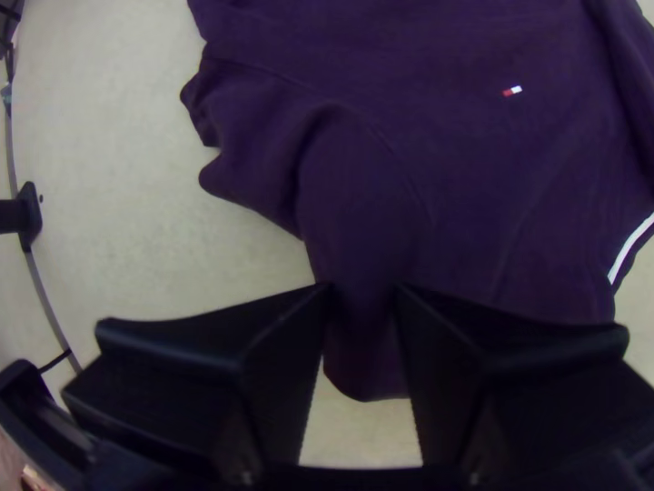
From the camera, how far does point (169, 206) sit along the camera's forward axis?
0.16 meters

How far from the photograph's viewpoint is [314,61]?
5.18 inches

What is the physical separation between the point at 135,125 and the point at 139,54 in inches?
2.05

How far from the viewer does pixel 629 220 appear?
0.12m

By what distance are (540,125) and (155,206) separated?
0.721 feet

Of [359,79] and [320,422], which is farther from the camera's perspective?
[320,422]

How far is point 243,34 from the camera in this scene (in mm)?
130

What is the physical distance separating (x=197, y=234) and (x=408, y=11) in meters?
0.16

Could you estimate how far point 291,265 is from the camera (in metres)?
0.16

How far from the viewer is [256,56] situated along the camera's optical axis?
5.22 inches

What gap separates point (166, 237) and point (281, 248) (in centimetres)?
7.0

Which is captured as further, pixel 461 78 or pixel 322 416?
pixel 322 416

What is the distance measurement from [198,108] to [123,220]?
0.285ft

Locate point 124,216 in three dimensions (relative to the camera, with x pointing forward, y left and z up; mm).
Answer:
(166, 128, 14)

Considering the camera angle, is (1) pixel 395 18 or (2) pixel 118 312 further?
(2) pixel 118 312

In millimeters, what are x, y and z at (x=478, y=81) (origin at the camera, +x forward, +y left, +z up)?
(127, -74, 81)

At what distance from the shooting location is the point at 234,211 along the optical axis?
0.521ft

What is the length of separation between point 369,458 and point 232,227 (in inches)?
6.80

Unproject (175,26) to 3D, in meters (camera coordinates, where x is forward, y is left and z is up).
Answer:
(0.146, 0.103, 0.134)

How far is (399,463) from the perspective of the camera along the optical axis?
0.17m

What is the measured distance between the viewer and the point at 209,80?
13.6cm
